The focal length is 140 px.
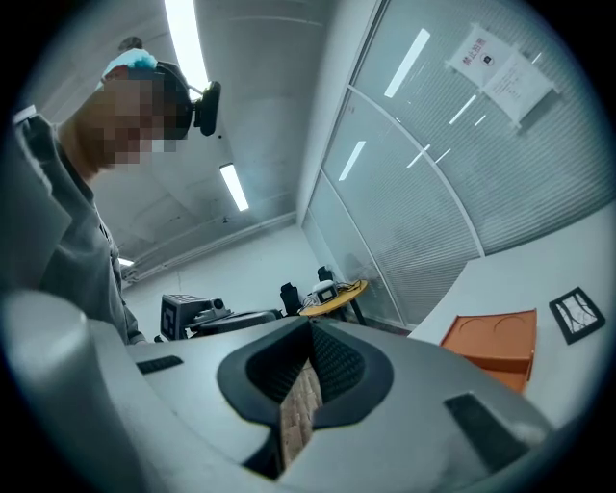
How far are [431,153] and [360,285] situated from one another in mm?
1518

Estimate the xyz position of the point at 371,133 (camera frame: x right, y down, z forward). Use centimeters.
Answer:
(51.3, -91.9, 97.5)

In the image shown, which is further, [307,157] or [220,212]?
[220,212]

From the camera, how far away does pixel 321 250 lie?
124.84 inches

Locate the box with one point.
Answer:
(491, 342)

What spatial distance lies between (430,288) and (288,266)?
10.463ft

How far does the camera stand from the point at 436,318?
441 millimetres

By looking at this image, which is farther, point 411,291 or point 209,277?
point 209,277

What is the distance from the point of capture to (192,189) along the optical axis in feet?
7.93

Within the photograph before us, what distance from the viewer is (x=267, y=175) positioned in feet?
9.74

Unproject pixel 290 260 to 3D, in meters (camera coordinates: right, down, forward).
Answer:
(-0.492, 0.416, 3.812)

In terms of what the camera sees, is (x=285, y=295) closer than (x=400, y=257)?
No

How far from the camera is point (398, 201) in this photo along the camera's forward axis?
104.8cm

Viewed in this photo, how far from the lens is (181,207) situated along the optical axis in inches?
103.59

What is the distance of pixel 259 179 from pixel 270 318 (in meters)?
3.39

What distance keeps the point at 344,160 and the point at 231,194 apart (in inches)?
71.36

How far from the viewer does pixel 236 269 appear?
3567 mm

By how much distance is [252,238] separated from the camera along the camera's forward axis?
3822mm
